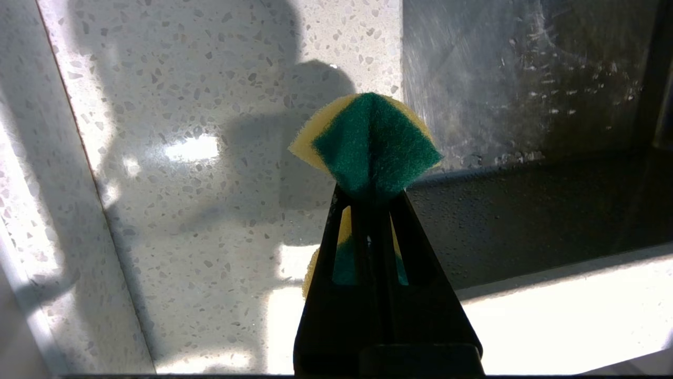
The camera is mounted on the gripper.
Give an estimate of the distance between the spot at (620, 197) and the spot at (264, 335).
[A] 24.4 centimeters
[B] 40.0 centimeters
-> [B]
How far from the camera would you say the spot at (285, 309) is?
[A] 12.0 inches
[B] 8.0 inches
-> [B]
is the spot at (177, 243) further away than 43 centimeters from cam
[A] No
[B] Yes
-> [A]
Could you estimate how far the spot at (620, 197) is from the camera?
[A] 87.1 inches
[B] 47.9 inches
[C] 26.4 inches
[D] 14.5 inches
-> [D]
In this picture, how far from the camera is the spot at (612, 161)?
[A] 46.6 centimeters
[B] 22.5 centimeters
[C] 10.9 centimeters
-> [A]
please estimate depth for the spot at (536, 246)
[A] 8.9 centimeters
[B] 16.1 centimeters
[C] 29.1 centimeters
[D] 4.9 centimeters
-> [C]
